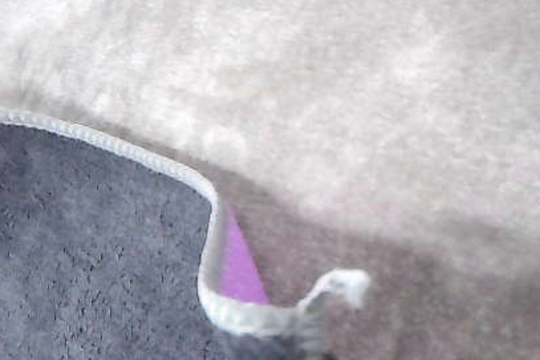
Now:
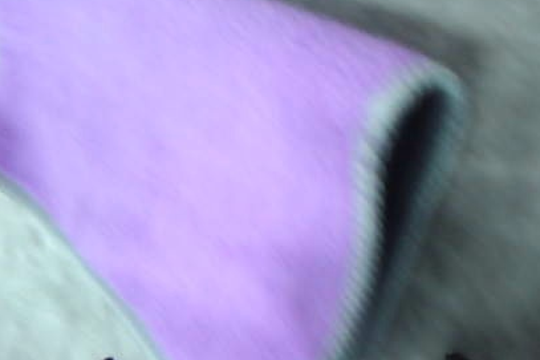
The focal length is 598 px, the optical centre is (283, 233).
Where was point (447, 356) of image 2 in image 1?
moved
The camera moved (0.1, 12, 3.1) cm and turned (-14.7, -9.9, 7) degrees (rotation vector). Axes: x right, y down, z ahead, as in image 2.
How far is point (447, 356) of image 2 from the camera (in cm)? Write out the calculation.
Same point in image 1: it moved, so can't triangulate
Depth ≈ 12.5 cm
